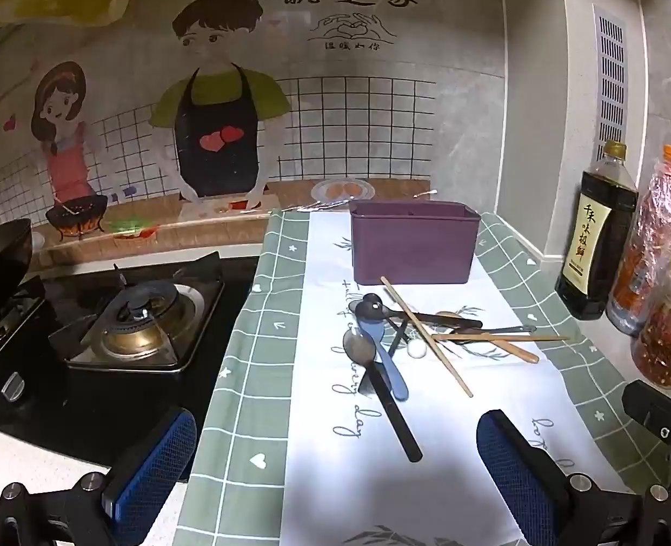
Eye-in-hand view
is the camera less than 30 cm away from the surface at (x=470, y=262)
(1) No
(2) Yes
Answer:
(1) No
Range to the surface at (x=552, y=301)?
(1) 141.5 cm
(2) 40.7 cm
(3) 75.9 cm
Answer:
(2) 40.7 cm
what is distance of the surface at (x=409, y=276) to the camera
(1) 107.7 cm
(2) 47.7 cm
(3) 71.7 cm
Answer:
(2) 47.7 cm
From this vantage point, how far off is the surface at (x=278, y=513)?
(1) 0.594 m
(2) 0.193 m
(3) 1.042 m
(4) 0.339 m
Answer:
(2) 0.193 m
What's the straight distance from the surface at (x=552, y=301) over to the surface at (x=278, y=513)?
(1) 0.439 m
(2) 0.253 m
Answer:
(1) 0.439 m
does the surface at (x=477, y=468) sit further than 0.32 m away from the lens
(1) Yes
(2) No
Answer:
(2) No
